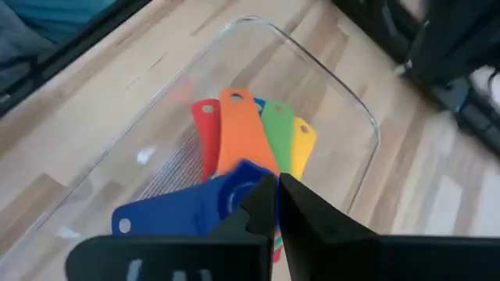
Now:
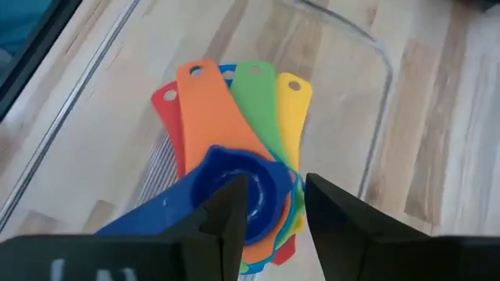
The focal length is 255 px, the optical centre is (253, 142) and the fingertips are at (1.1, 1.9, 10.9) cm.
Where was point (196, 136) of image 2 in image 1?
[229, 149]
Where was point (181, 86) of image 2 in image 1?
[223, 105]
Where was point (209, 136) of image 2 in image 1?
[240, 151]
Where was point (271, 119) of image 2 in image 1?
[286, 150]
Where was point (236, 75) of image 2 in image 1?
[265, 109]
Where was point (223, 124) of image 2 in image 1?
[252, 145]
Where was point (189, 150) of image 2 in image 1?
[222, 158]
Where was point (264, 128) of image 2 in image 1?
[281, 156]
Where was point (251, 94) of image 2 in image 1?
[274, 127]
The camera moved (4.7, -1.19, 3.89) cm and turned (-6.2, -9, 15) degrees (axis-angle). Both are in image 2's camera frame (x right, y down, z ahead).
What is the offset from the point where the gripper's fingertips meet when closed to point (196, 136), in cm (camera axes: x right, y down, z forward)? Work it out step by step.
In image 1: (229, 149)
Lens distortion: small
Without the rotation = (229, 149) rotated by (6.2, 9, -15) degrees = (268, 122)
Parallax in x = 268 - 196 = 72 px
Pixels from centre = 268 - 253 = 15 px
Depth = (focal length * move right - pixels from centre * move ahead) / parallax = (255 * 4.7 - 15 * 3.89) / 72 = (1198.5 - 58.35) / 72 = 1140.15 / 72 = 15.8 cm
Right of the camera = (x - centre x) * depth / focal length = (196 - 253) * 15.8 / 255 = -3.5 cm
Down from the camera = (y - centre y) * depth / focal length = (136 - 142) * 15.8 / 255 = -0.4 cm
Offset = (right, down, depth) - fingertips = (-3.5, -0.4, 15.8) - (1.1, 1.9, 10.9) = (-4.6, -2.3, 4.9) cm
Between the fingers? no
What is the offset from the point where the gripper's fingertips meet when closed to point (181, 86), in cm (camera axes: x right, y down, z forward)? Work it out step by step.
In image 1: (223, 105)
Lens distortion: small
Without the rotation = (223, 105) rotated by (6.2, 9, -15) degrees = (250, 81)
Parallax in x = 250 - 181 = 69 px
Pixels from centre = 250 - 253 = -3 px
Depth = (focal length * move right - pixels from centre * move ahead) / parallax = (255 * 4.7 - (-3) * 3.89) / 69 = (1198.5 - (-11.67)) / 69 = 1210.17 / 69 = 17.5 cm
Right of the camera = (x - centre x) * depth / focal length = (181 - 253) * 17.5 / 255 = -4.9 cm
Down from the camera = (y - centre y) * depth / focal length = (86 - 142) * 17.5 / 255 = -3.8 cm
Offset = (right, down, depth) - fingertips = (-4.9, -3.8, 17.5) - (1.1, 1.9, 10.9) = (-6.0, -5.7, 6.6) cm
Between the fingers? no
